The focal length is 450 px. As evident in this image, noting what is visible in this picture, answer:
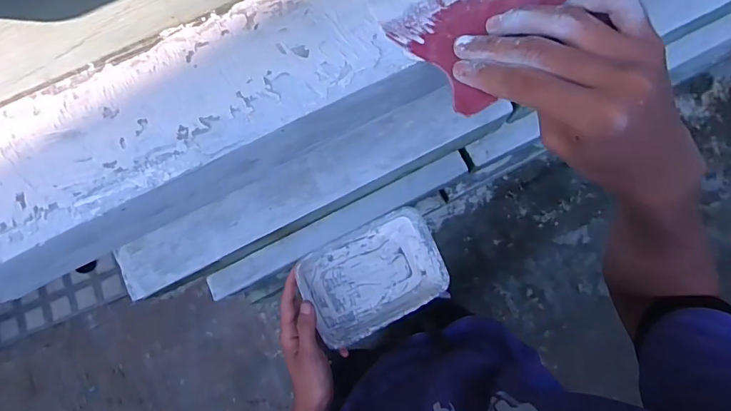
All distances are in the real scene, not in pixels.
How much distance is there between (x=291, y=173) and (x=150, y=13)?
0.302 metres

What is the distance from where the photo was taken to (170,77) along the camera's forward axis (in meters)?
0.293

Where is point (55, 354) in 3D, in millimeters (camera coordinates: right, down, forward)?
(-1086, 521, 1572)

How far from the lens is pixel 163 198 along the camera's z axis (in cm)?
30.0

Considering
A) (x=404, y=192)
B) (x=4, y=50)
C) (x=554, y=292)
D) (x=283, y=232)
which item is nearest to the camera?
(x=4, y=50)

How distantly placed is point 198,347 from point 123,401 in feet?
0.998

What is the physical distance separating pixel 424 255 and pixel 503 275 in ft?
3.637

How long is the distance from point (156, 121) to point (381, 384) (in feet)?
1.497

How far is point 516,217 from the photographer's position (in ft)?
5.340

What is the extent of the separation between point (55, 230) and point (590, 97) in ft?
1.034

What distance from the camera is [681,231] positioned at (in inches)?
12.76

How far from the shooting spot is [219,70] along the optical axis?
11.57 inches

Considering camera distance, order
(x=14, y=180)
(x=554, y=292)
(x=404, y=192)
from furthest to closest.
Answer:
(x=554, y=292) > (x=404, y=192) > (x=14, y=180)

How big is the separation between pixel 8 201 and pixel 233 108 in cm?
15.0

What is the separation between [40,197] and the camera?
28.0cm

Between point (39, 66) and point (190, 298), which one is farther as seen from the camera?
point (190, 298)

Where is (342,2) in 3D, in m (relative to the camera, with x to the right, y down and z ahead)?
(-0.016, -0.136, 0.300)

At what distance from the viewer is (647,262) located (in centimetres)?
36.4

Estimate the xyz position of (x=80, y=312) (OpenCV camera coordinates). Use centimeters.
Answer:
(-103.3, 38.9, 162.6)

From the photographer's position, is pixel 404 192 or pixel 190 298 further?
pixel 190 298

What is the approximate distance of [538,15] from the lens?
0.244m

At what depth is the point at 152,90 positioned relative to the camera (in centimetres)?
29.1

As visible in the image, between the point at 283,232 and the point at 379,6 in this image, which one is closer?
the point at 379,6
